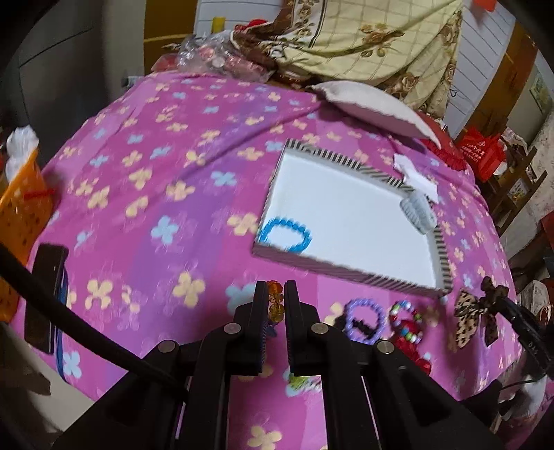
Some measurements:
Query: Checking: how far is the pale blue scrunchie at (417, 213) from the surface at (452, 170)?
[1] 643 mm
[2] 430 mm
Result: [2] 430 mm
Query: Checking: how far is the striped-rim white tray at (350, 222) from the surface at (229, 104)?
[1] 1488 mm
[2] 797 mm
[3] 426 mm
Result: [3] 426 mm
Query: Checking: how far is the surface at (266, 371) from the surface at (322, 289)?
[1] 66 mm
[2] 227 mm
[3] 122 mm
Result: [3] 122 mm
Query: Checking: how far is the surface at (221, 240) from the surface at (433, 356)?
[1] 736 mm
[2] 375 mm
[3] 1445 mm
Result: [2] 375 mm
